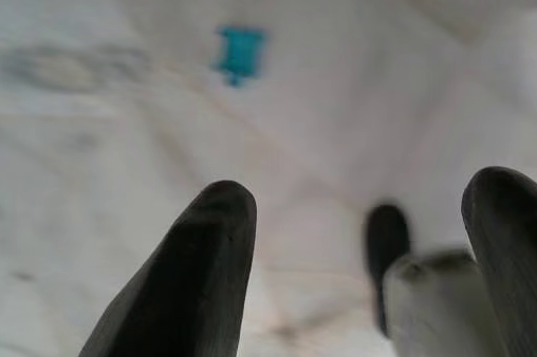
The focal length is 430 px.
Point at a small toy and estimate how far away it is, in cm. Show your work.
Location: (239, 54)
Endpoints: (237, 87), (243, 26)
Span in the image = sqrt((243 - 237)**2 + (87 - 26)**2) = 61 px
Physical span ~ 9.2 cm
Depth = focal length * physical span / span in the image = 430 * 9.2 / 61 = 64.9 cm
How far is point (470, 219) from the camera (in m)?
0.10
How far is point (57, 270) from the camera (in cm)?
74.6
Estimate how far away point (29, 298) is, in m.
0.75
